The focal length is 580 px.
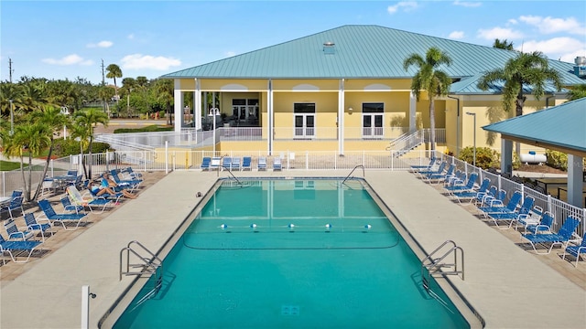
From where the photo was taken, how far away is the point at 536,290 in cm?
1078

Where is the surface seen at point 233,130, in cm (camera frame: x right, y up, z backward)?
(-374, 214, -3603)

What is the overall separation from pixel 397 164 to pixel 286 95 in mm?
11389

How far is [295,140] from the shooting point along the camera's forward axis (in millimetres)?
36500

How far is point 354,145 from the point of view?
3572 cm

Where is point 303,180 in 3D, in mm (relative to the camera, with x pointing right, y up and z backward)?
(496, -755, -27250)

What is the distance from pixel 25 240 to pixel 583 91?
25101 millimetres

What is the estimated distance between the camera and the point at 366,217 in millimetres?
19438

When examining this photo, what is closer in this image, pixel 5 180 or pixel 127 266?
pixel 127 266

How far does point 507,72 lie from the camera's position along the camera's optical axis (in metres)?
28.1

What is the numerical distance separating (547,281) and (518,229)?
4.70 metres

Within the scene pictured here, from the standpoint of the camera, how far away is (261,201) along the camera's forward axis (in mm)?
22484

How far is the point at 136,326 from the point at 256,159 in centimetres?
2308

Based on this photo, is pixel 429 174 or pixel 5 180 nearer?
pixel 5 180

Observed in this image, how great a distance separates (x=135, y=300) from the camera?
36.0 ft

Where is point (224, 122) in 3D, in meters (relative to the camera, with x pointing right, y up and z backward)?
(-4.96, 3.09, -42.00)

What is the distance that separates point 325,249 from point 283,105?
24915 millimetres

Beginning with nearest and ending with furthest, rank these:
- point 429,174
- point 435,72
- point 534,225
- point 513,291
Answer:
point 513,291 → point 534,225 → point 429,174 → point 435,72

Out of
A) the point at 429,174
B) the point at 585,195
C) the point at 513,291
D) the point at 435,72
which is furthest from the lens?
the point at 435,72

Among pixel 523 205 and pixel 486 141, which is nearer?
pixel 523 205

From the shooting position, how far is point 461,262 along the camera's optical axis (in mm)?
12750

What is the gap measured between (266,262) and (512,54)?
3145 cm

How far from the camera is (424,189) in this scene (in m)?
23.1
